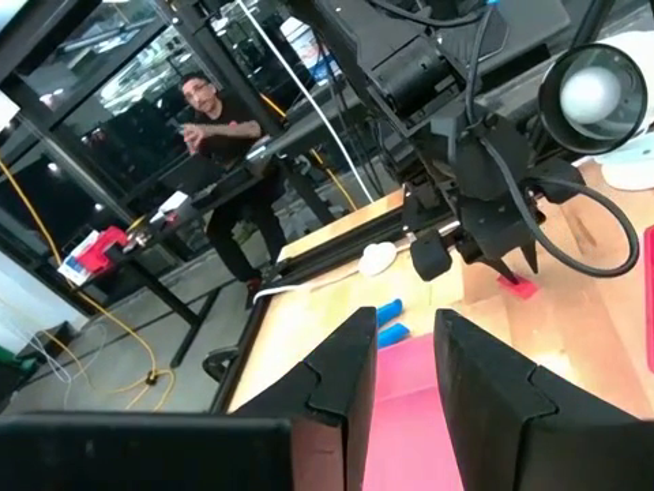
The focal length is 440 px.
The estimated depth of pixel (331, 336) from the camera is 0.09 m.
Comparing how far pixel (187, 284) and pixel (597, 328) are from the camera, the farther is pixel (187, 284).
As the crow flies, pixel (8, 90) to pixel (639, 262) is 4.58 m.
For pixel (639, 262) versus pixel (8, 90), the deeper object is pixel (8, 90).
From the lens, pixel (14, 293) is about 4.47 m away.
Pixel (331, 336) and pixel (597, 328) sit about 0.41 m from each other.
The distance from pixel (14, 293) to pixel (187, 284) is 1.72 m.
